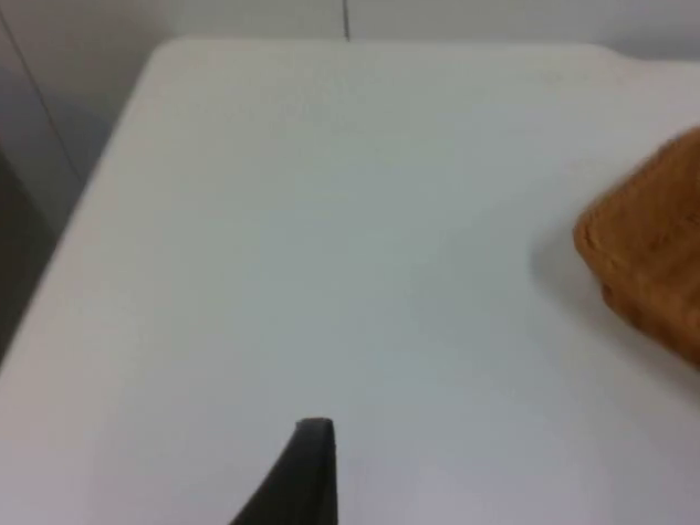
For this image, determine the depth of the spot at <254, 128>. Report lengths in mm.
664 mm

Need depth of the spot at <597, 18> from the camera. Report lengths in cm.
74.0 cm

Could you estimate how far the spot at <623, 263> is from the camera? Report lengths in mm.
461 mm

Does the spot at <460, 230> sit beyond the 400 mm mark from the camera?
yes

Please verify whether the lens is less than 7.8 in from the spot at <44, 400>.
no

